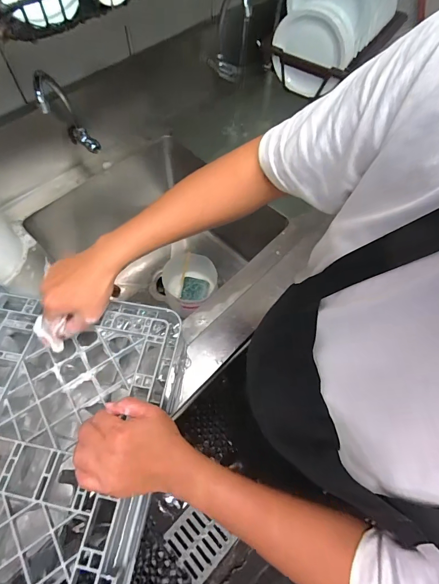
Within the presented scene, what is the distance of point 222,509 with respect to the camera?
38.9 centimetres

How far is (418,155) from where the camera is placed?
236 millimetres

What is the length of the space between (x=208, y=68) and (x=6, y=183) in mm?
679

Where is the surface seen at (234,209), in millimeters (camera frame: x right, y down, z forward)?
(19, -108, 427)

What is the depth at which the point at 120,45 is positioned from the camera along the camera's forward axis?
31.49 inches

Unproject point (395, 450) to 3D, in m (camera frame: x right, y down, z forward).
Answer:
(0.131, 0.118, 0.254)

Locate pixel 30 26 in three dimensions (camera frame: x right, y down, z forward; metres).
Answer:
(-0.234, -0.328, 0.397)

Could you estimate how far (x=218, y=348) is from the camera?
64.8cm

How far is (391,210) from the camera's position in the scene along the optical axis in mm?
257

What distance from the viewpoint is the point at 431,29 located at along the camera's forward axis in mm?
227

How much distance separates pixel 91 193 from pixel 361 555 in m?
0.913

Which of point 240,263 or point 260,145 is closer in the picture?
point 260,145

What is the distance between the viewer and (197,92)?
1.036 metres

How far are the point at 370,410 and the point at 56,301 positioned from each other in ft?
1.241

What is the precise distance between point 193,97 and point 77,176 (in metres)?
0.454

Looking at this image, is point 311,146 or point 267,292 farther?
point 267,292

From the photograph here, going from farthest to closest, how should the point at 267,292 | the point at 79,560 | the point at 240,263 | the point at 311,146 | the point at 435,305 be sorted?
the point at 240,263, the point at 267,292, the point at 79,560, the point at 311,146, the point at 435,305

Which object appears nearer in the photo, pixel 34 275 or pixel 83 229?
pixel 34 275

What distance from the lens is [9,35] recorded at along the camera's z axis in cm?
39.7

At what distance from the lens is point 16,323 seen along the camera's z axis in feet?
1.674

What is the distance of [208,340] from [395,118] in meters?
0.486

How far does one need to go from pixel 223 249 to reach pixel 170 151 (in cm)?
34.0

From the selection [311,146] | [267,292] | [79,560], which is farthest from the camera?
[267,292]
